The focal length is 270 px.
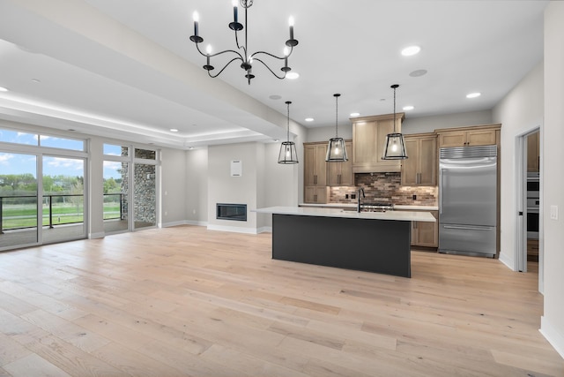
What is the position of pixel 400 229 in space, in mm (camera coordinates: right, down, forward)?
(1712, 598, 3891)

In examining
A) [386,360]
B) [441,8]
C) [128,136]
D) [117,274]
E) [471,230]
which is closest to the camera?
[386,360]

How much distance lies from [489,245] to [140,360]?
560cm

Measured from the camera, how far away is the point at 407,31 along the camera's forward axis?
2729 mm

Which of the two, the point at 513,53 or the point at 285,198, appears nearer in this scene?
the point at 513,53

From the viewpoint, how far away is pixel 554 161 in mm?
2168

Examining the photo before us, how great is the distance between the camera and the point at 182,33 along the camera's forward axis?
273 centimetres

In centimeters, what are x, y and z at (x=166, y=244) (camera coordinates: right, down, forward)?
(-259, 125, 606)

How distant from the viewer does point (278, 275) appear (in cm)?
394

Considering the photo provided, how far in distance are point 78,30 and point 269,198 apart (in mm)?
6024

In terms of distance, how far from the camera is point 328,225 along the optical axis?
4402 mm

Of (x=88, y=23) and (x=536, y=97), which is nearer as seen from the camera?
(x=88, y=23)

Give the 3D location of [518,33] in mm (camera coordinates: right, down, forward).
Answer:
(2401, -1574, 2732)

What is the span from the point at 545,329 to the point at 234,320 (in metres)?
2.74

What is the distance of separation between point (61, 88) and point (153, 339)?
13.8 ft

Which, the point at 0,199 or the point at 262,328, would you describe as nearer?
the point at 262,328

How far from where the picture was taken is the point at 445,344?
86.7 inches

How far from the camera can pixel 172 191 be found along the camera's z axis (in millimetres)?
8906

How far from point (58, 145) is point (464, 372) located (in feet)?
26.2

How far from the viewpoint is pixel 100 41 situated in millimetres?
2385

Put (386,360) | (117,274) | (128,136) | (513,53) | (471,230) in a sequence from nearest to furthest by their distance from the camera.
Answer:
(386,360) < (513,53) < (117,274) < (471,230) < (128,136)

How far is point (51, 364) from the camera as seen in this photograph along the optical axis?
6.45 feet

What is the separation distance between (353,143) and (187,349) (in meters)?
5.12
